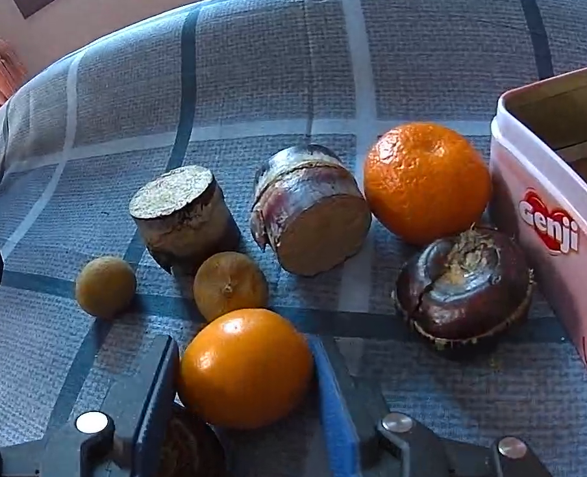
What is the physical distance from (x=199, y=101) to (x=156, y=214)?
0.368 feet

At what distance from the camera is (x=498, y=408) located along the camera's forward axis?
102mm

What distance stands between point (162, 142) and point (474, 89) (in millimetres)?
179

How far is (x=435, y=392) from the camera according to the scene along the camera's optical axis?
111 mm

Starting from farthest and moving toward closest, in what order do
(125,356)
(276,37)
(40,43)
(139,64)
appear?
(40,43)
(139,64)
(276,37)
(125,356)

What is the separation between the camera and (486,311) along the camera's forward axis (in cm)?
10.0

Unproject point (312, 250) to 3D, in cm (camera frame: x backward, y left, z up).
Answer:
(-13.8, -0.7, -0.4)

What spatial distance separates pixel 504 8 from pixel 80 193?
27.8cm

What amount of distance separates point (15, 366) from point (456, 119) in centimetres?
24.7

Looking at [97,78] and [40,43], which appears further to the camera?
[40,43]

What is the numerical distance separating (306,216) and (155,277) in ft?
0.265

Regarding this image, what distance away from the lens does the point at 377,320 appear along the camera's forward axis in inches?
5.21

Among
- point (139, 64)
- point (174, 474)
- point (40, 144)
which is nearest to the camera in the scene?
point (174, 474)

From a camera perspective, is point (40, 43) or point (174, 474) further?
point (40, 43)

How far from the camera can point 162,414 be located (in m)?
0.086

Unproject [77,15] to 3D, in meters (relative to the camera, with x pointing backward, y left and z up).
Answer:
(-0.816, 0.546, 0.597)

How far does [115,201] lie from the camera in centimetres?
21.1

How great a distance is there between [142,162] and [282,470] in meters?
0.187

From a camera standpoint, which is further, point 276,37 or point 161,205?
point 276,37

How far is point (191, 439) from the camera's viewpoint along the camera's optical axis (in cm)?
9.7

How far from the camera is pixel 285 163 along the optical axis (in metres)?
0.140

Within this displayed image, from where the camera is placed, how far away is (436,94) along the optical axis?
189 millimetres

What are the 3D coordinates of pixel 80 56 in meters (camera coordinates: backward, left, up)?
(-0.256, 0.162, 0.145)
